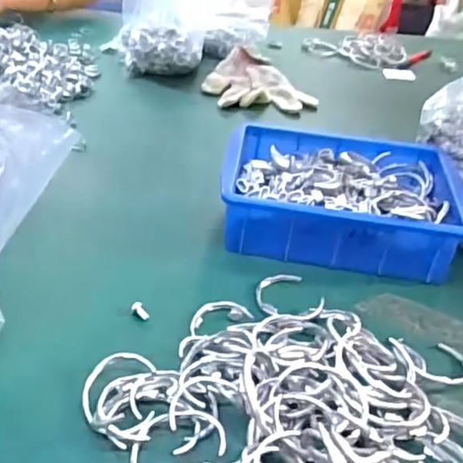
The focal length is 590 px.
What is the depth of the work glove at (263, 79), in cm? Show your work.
Edges: (236, 46), (315, 109)
Actual size ~ 16.5 cm
Size in pixels = sqrt((315 - 236)**2 + (109 - 46)**2) = 101 px
Distance = focal length * actual size / size in pixels = 590 * 16.5 / 101 = 96.4 cm
